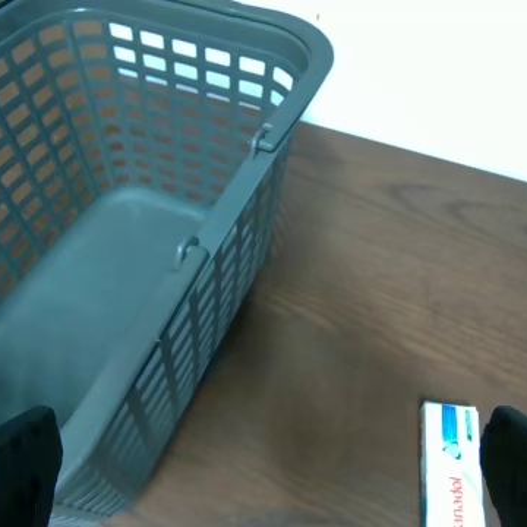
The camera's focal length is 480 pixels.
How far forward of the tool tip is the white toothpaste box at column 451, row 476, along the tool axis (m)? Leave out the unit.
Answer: 0.227
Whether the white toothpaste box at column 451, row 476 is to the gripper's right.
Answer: yes
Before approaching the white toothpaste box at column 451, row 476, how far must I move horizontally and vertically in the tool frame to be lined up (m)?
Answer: right by 0.165, then down by 0.287
